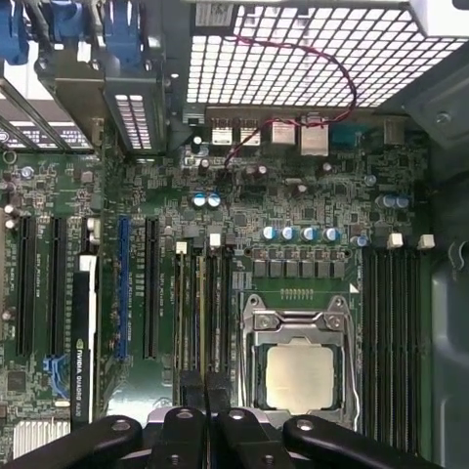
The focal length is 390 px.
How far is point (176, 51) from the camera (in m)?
0.164
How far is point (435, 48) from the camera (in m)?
0.159
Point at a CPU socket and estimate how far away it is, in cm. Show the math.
Location: (297, 366)
Edge pixels: (239, 360), (354, 361)
Span in pixels = sqrt((354 - 239)^2 + (361 - 360)^2) = 115 px
Physical span: about 7.4 cm
Distance from the camera = focal length * physical span / span in pixels = 390 * 7.4 / 115 = 25.1 cm
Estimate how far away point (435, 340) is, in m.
0.254
